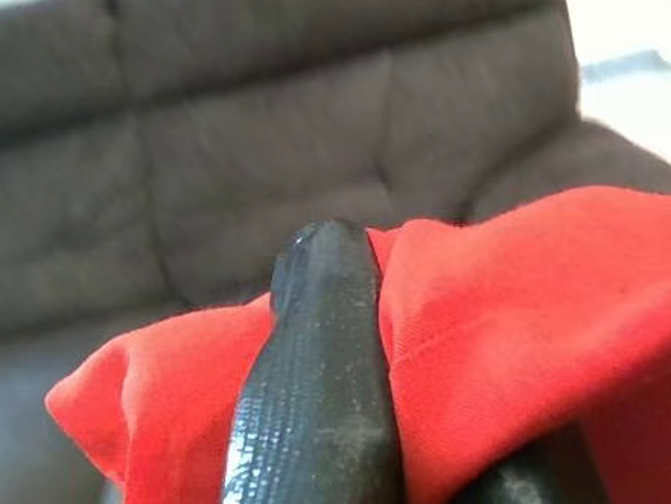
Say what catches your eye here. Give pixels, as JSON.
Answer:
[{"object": "red cloth", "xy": [559, 312]}]

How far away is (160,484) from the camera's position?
0.233ft

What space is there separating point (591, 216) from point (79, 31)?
3.341ft

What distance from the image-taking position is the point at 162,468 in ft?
0.233

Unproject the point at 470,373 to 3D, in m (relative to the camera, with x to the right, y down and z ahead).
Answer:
(0.012, 0.011, 0.056)

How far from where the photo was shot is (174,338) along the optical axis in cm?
8.3

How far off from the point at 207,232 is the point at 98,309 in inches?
8.45

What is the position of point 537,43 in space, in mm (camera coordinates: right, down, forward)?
(306, -316, 914)

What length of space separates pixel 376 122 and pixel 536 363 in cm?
89.9

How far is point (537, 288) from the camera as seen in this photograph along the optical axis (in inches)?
2.40

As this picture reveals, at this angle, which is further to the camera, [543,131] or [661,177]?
[543,131]

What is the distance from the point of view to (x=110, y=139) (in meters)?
0.989

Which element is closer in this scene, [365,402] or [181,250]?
[365,402]

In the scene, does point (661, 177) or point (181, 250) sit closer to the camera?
point (661, 177)

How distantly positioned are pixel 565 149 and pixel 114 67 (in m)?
0.697

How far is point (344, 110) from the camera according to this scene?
0.930 metres

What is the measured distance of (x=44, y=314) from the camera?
990mm

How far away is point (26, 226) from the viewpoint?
985mm
